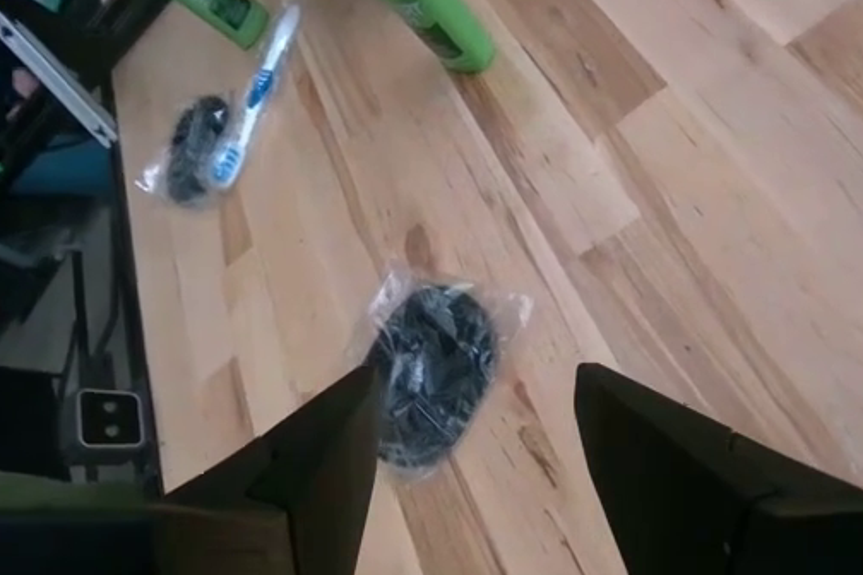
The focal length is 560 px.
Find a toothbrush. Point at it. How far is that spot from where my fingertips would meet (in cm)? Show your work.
Where the fingertips would meet: pixel (487, 383), depth ≈ 10.9 cm
Toothbrush: pixel (230, 151), depth ≈ 42.3 cm
Forward = object depth - fingertip depth = 42.3 - 10.9 = 31.4 cm
Right of the fingertips ≈ -16.6 cm
Down from the fingertips ≈ -12.4 cm
Straight-line distance = √(forward² + right² + down²) = √(31.4² + (-16.6)² + (-12.4)²) = 37.6 cm
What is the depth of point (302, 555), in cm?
6.1
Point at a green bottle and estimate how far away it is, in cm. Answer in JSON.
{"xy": [466, 40], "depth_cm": 30.7}
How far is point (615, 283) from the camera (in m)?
0.253
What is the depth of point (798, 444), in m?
0.201
